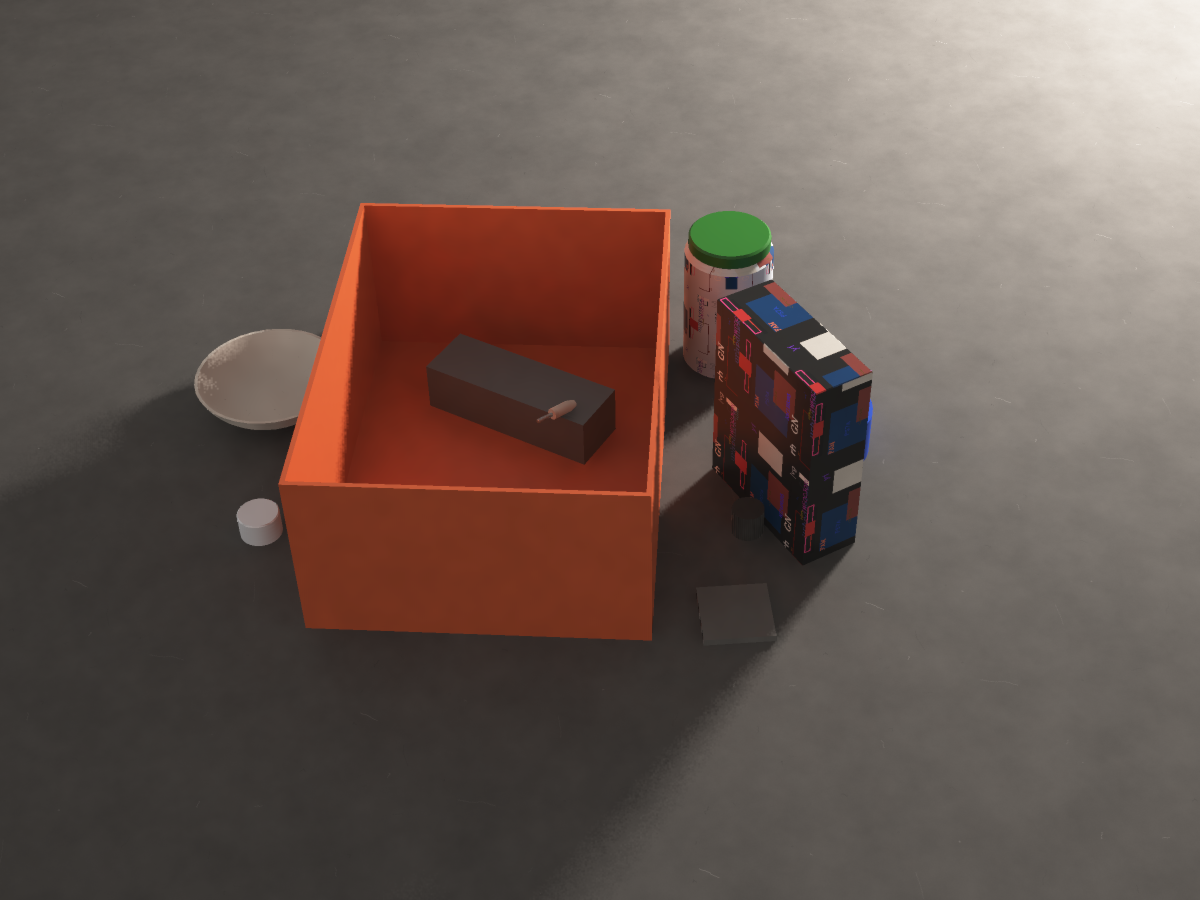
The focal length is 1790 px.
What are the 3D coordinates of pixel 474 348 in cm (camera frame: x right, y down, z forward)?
(-12.3, -9.9, 174.8)

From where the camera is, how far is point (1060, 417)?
1735mm

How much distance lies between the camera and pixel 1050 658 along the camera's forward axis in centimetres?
150.6

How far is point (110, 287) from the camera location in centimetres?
192.3

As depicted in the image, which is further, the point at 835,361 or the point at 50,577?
the point at 50,577

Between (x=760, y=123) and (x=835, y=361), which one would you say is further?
(x=760, y=123)

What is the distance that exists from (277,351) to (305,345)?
0.099ft

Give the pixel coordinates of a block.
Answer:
(521, 398)

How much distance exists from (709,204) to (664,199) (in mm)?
52

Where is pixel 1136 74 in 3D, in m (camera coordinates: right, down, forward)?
(0.663, -0.464, 2.210)

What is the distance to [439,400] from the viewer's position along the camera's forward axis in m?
1.750

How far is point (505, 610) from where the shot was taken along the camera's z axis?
4.977ft

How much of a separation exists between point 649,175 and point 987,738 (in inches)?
34.14

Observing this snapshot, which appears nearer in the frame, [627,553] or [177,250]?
[627,553]

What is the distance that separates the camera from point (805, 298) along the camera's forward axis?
1.884m

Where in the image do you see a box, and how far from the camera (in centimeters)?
(789, 419), 151.5 centimeters

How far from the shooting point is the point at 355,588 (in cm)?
151.1

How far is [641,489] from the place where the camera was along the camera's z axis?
1.666 metres

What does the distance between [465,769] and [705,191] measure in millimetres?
850
